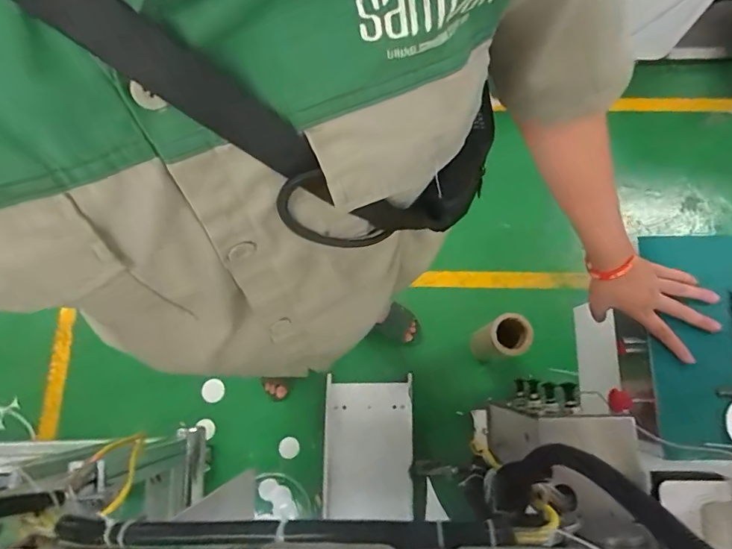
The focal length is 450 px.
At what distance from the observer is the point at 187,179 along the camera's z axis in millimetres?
216

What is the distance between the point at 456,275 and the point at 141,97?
1.299 meters

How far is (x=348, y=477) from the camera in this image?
4.161 ft

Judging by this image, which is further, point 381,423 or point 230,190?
point 381,423

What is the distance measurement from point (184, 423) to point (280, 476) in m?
0.315

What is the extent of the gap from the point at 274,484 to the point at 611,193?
1189 mm

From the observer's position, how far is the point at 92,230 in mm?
213

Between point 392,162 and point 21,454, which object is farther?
point 21,454

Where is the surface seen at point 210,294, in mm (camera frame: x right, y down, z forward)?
(-93, 12, 282)

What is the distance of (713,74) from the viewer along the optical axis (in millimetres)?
1547

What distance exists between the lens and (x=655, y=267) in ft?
1.808

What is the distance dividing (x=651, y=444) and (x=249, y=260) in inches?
21.06

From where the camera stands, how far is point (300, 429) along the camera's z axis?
4.387ft

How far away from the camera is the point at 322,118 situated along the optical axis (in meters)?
0.209

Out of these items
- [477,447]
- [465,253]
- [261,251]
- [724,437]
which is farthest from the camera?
[465,253]

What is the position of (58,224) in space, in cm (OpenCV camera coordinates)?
(-13.2, -2.1, 20.8)

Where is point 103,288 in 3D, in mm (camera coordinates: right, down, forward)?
(-130, 7, 239)

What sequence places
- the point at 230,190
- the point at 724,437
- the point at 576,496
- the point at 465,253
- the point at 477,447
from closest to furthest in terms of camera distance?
the point at 230,190 < the point at 576,496 < the point at 724,437 < the point at 477,447 < the point at 465,253

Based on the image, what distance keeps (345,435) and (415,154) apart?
47.26 inches

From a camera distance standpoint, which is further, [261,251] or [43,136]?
[261,251]

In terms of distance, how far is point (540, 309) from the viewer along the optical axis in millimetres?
1329

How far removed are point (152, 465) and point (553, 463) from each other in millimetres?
1041

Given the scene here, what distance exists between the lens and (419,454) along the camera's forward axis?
4.194ft
